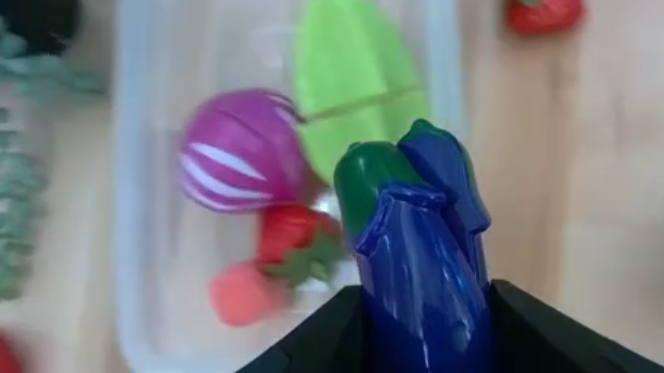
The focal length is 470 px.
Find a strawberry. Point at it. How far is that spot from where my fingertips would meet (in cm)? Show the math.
Where the fingertips would meet: at (424, 304), depth ≈ 11.0 cm
Strawberry: at (299, 232), depth ≈ 18.3 cm
Ahead = object depth − fingertip depth = 18.3 − 11.0 = 7.3 cm
Right of the fingertips ≈ -4.1 cm
Down from the fingertips ≈ -1.5 cm
Total distance = √(ahead² + right² + down²) = √(7.3² + (-4.1)² + (-1.5)²) = 8.5 cm
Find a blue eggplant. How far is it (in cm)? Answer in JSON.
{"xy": [431, 149], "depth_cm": 10.5}
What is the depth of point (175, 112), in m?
0.226
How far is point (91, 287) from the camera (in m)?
0.225
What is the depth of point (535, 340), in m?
0.079
